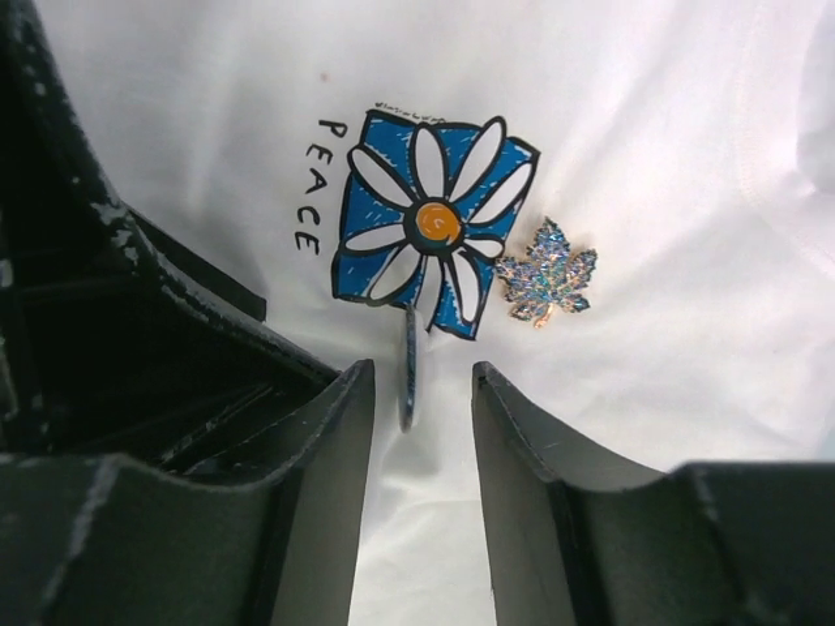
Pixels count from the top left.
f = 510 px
Operator: Which of the image's two halves, right or left, should you print if you want the glittery leaf-shaped pin out of the print?
Robot: Left.
Operator: Is the gripper's right side, from the camera's view, the side facing the glittery leaf-shaped pin?
Robot: Yes.
